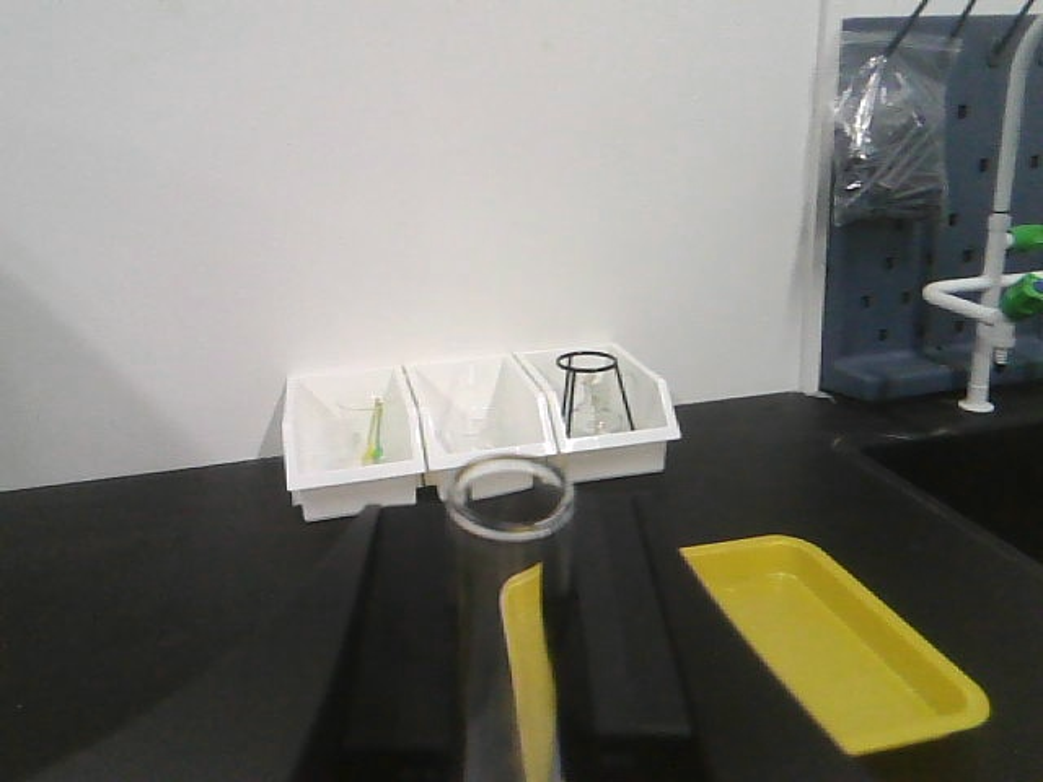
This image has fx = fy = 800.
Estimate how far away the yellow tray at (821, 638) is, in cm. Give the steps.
Physical span ~ 25.3 cm
Opposite edges: (714, 545), (933, 737)
Apparent span = sqrt((933 - 714)**2 + (737 - 545)**2) = 291 px
Depth = focal length * physical span / apparent span = 800 * 25.3 / 291 = 69.6 cm
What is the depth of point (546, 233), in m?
1.121
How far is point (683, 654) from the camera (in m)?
0.082
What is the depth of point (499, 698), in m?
0.099
